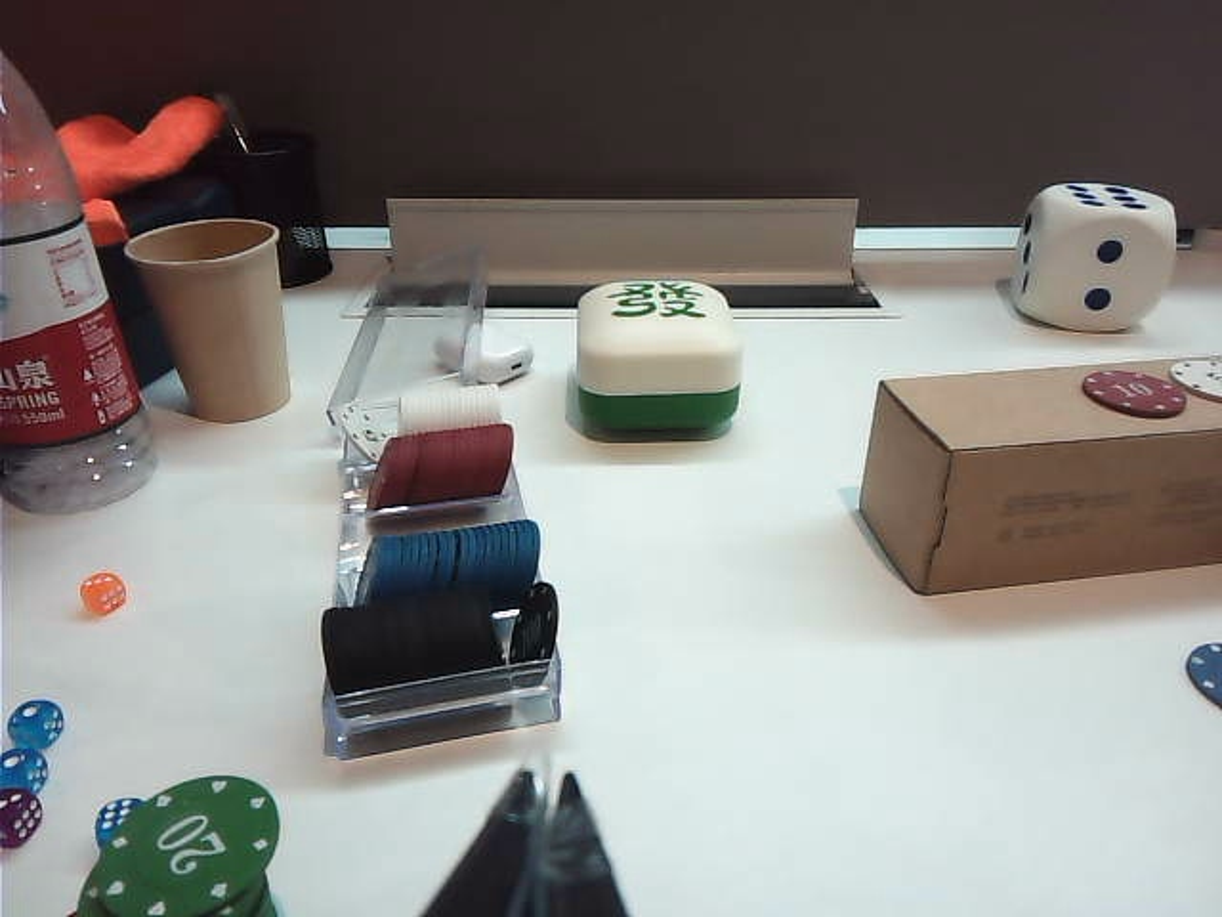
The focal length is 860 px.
Q: Tell me the distance between the box seen at (1041, 480) and the white-and-green rounded case seen at (659, 352). (in inches) Round it.
A: 7 inches
Q: Estimate the distance that separates the paper cup seen at (212, 316) and the dark red chip seen at (1133, 392). (in inches) Round it.
A: 17 inches
Q: Ranking the box and the large die by distance from the camera, which comes out farther?
A: The large die
Q: I'd like the real length of the paper cup, please. (in inches) Round it.
A: 4 inches
Q: Work out how far the dark red chip is from the camera's viewpoint. (in inches) Round it.
A: 14 inches
